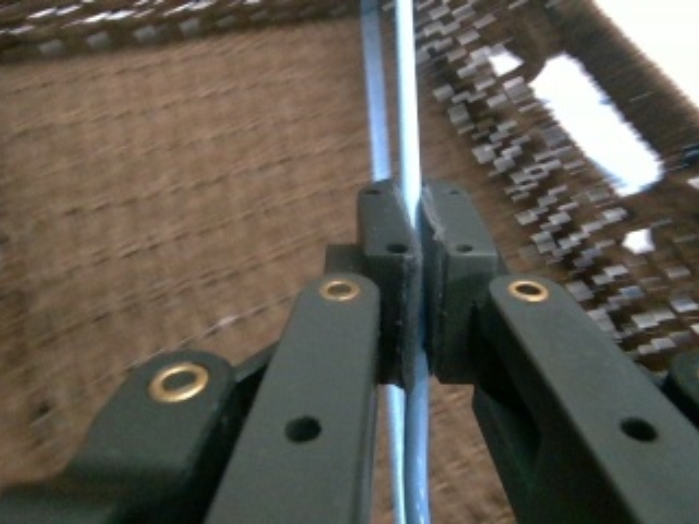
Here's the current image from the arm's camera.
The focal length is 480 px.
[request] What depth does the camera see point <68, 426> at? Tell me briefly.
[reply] Roughly 7 inches.
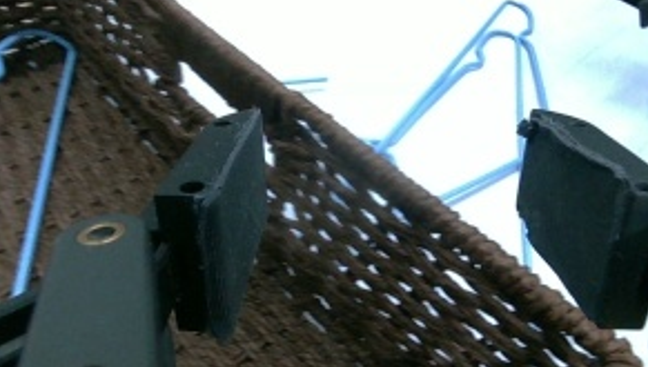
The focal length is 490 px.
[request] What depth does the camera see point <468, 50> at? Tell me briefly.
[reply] Roughly 17 inches.
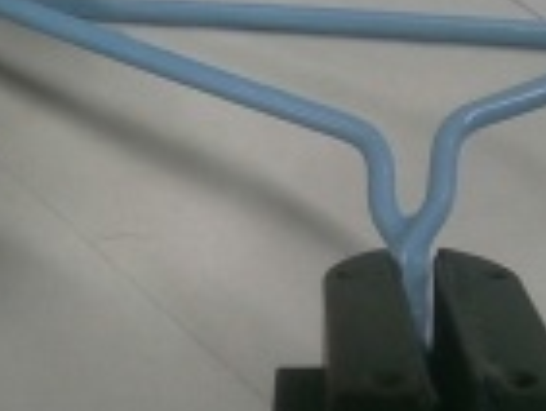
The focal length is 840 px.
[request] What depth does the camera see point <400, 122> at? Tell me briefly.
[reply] Roughly 7 inches.
